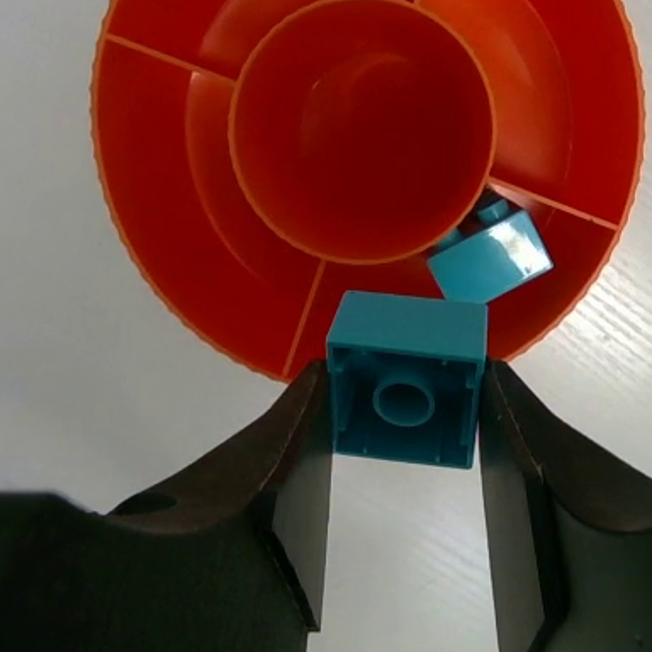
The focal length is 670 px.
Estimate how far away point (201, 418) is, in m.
0.292
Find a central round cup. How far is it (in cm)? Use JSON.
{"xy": [364, 106], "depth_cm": 21.5}
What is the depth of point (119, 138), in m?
0.182
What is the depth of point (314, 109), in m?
0.212
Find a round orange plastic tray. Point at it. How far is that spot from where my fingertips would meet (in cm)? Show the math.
Where the fingertips would meet: pixel (407, 372), depth ≈ 14.9 cm
Round orange plastic tray: pixel (348, 44), depth ≈ 19.1 cm
Forward = object depth - fingertip depth = 19.1 - 14.9 = 4.2 cm
Right of the fingertips ≈ -1.8 cm
Down from the fingertips ≈ -8.7 cm
Total distance = √(forward² + right² + down²) = √(4.2² + (-1.8)² + (-8.7)²) = 9.8 cm
